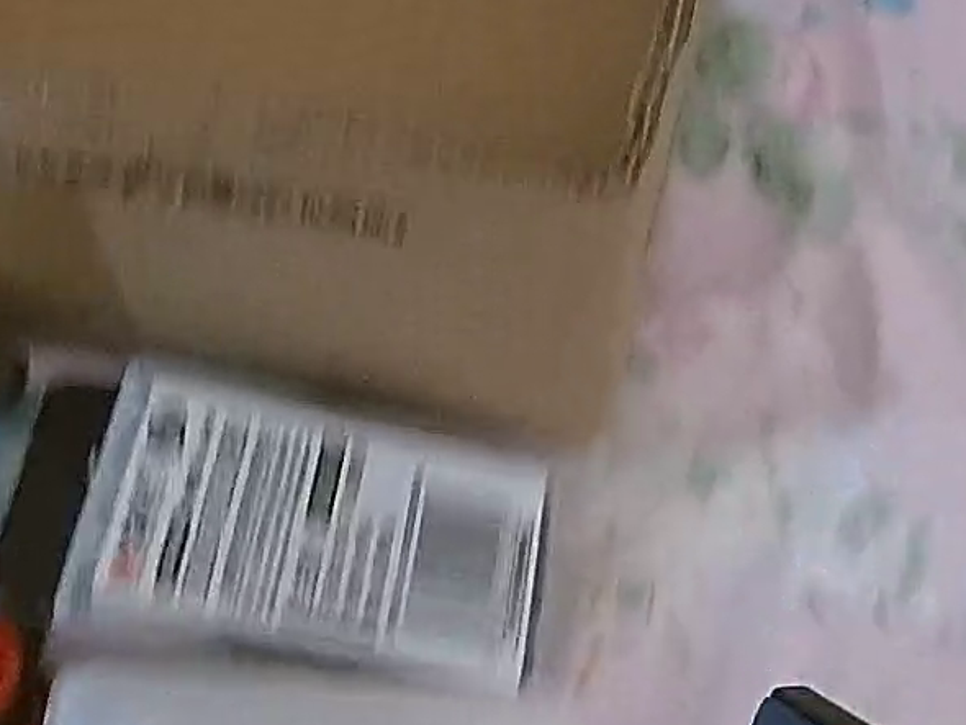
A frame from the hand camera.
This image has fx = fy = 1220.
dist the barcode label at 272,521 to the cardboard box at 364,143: 71mm.
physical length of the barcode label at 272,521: 77mm.
